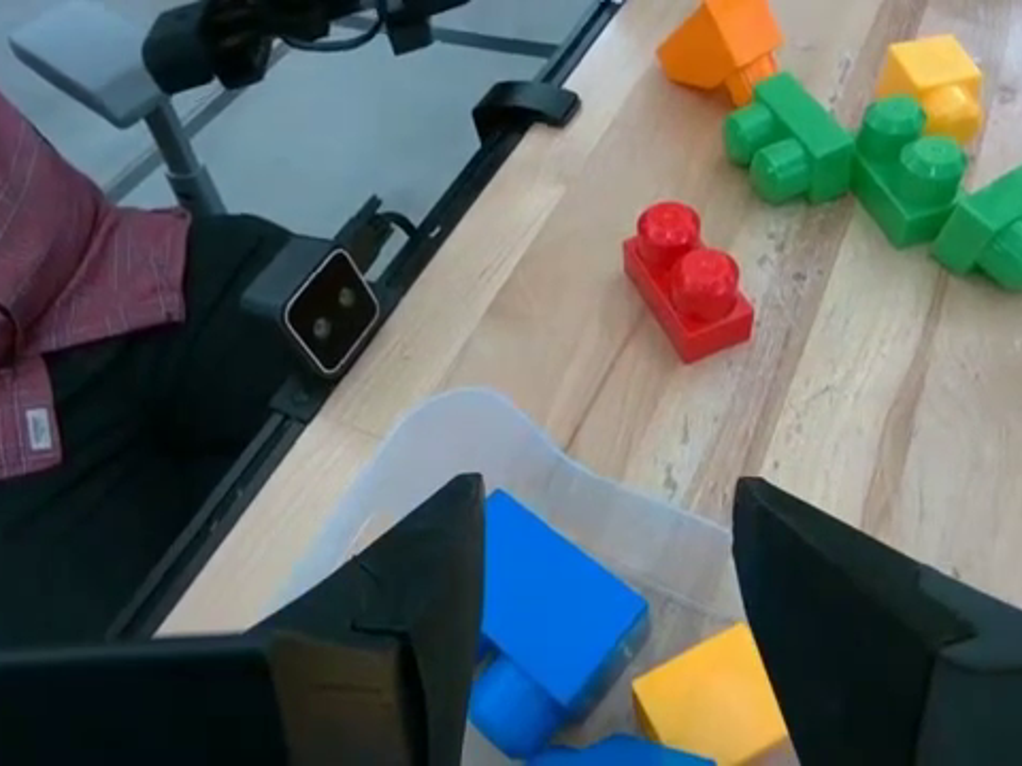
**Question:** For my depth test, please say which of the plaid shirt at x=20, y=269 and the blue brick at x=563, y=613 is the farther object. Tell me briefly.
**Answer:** The plaid shirt, I'd say.

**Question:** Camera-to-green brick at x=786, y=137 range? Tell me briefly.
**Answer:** Estimated at 32.2 centimeters.

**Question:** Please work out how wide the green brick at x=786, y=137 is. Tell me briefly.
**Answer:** I'd put it at 6.2 centimeters.

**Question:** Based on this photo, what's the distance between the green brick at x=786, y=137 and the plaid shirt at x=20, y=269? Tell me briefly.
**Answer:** Looks like 57.7 centimeters.

